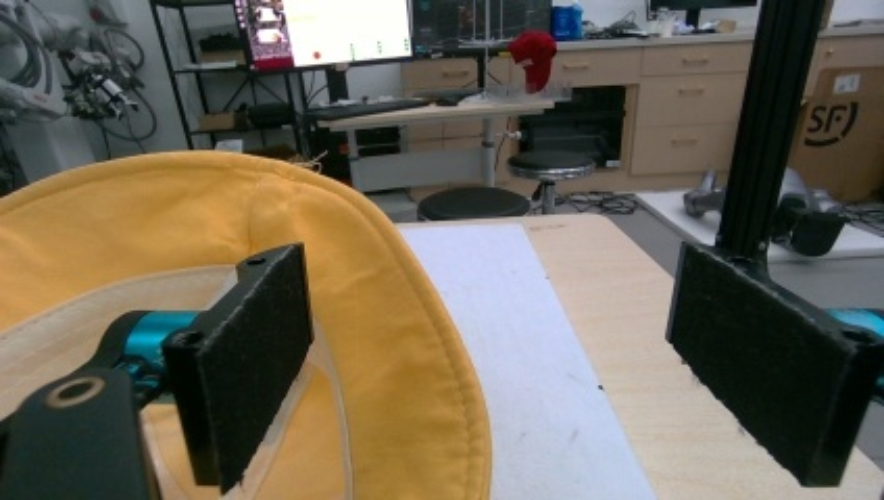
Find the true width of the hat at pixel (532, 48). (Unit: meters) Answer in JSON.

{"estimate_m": 0.12}

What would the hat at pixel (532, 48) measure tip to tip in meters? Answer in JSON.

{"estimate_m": 0.18}

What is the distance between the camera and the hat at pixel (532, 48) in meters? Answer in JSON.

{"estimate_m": 1.53}

